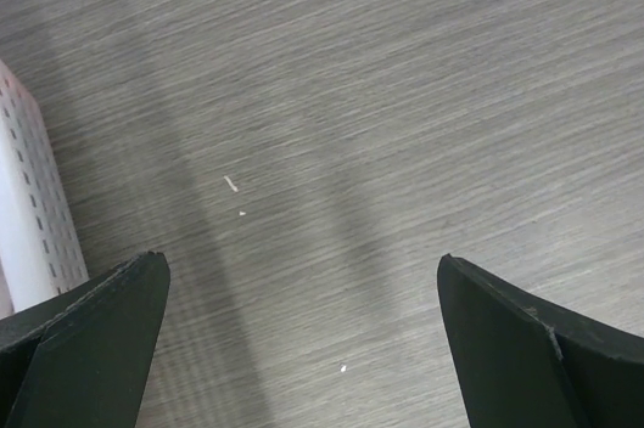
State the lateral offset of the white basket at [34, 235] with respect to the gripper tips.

left by 0.092 meters

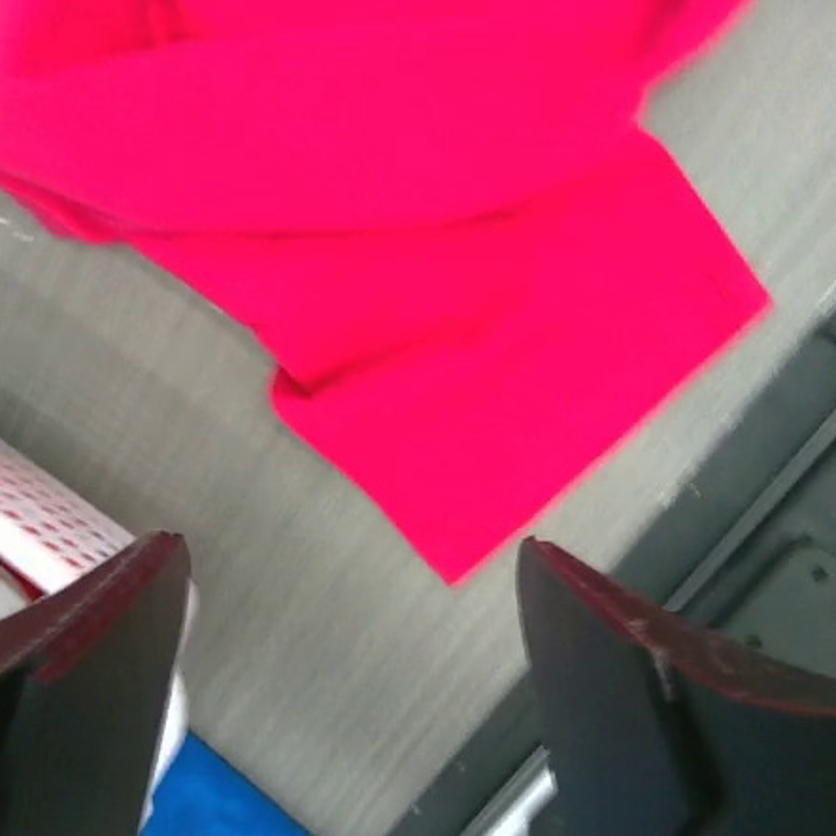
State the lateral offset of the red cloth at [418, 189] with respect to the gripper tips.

right by 0.026 meters

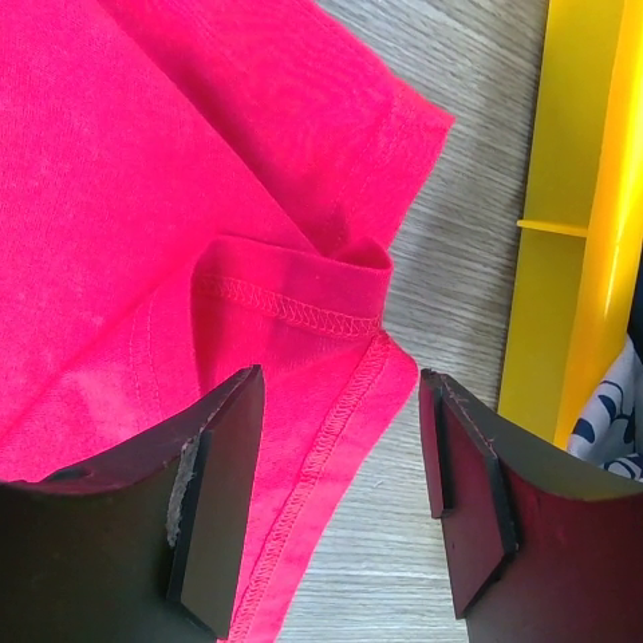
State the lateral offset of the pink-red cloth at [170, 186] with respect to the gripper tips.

left by 0.053 meters

